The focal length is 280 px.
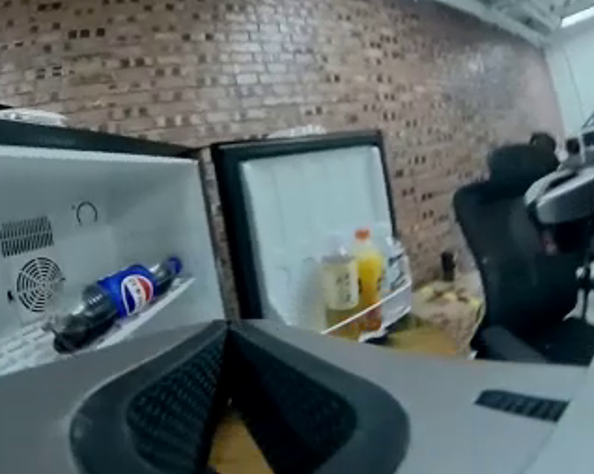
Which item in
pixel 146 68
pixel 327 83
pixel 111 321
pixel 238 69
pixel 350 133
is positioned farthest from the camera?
pixel 327 83

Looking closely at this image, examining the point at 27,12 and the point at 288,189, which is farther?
the point at 27,12

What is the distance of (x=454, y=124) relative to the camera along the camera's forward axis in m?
2.047

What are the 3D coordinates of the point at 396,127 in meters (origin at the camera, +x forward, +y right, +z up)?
(1.718, 0.655, 0.660)

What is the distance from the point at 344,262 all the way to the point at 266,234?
150mm

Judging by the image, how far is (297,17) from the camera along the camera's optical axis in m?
1.302

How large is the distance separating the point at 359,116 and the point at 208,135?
900mm

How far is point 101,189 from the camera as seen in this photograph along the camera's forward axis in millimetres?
400

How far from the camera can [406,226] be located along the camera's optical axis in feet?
6.006

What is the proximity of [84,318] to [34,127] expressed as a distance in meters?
0.197

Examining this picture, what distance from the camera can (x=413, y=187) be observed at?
1835 millimetres

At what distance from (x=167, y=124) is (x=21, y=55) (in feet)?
2.535

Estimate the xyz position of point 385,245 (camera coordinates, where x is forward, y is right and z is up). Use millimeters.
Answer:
(610, 185, -20)

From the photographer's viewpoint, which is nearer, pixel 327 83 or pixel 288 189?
pixel 288 189

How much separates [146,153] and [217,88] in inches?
40.40

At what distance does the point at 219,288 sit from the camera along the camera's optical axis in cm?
47.5

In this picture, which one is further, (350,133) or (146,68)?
(146,68)

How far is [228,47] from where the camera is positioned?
3.729 feet

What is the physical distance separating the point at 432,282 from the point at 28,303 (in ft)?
6.888

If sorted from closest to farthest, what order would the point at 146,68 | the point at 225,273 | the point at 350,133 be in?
the point at 225,273, the point at 350,133, the point at 146,68

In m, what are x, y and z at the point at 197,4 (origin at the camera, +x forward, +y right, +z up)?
(1.022, -0.438, 1.136)

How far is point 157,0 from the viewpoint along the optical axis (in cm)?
92.5

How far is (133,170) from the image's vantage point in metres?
0.331
